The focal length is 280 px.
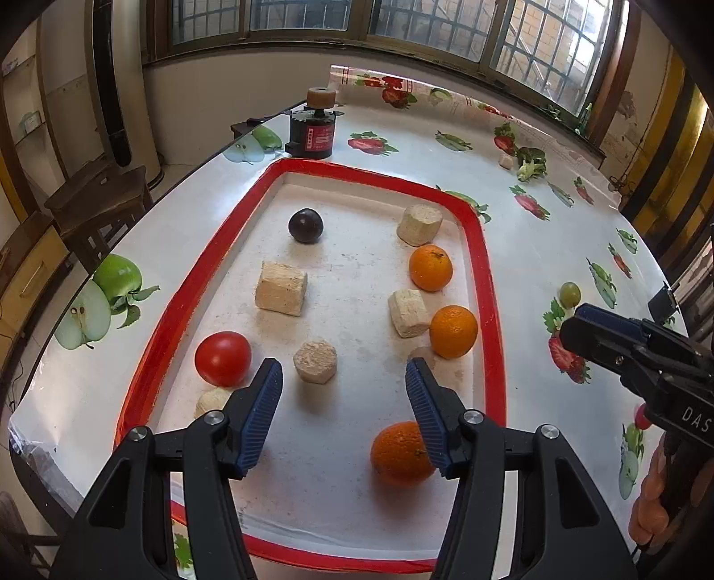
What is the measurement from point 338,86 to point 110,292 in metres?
0.572

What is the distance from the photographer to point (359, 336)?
0.594 ft

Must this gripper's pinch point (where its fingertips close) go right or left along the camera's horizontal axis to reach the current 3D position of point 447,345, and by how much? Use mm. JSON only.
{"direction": "right", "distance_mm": 66}

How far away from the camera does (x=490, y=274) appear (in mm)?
195

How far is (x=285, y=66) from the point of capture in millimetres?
1022

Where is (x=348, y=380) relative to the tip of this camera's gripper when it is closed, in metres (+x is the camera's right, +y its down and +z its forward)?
(0.004, 0.019, 0.032)

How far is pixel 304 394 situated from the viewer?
0.153 m

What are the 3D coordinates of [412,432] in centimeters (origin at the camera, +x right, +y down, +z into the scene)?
(3.4, 6.9, 12.0)

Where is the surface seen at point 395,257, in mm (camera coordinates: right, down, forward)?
(44, -30, 228)

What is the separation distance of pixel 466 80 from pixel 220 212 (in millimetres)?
1308

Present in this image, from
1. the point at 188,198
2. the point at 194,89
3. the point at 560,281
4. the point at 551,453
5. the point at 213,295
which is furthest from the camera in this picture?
the point at 194,89

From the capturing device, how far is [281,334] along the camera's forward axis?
0.573ft

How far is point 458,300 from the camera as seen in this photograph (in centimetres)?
21.1

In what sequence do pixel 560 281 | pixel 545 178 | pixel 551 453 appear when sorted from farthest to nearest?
1. pixel 545 178
2. pixel 560 281
3. pixel 551 453

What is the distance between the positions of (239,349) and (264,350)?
2.7 centimetres

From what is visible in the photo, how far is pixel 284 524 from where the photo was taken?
0.106 metres

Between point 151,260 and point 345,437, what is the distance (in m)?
0.199

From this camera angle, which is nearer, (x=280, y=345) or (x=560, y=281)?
(x=280, y=345)

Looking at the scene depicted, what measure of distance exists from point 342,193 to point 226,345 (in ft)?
0.652

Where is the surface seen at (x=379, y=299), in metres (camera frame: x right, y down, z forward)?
(0.027, 0.005, 0.201)

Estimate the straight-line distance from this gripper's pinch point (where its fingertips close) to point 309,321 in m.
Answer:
0.059

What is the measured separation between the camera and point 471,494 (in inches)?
1.81

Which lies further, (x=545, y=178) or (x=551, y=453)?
(x=545, y=178)

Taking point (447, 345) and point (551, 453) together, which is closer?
point (551, 453)

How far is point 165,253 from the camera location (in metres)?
0.195

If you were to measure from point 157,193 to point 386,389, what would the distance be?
6.352ft

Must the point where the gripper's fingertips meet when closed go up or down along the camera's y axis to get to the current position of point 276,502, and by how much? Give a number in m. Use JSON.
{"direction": "down", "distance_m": 0.078}
